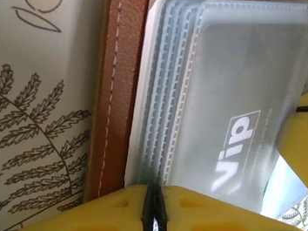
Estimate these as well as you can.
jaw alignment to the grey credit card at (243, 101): Right by 2.6cm, then up by 2.1cm
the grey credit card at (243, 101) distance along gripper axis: 1.7cm
